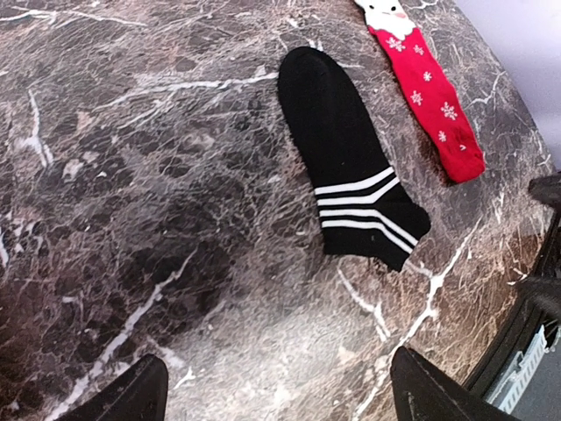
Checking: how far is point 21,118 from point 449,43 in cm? 48.9 cm
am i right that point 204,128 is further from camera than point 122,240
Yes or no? yes
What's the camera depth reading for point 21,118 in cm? 15.8 cm
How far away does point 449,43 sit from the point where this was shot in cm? 32.5 cm
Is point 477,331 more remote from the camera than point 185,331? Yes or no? yes
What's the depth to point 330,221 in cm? 20.6 cm
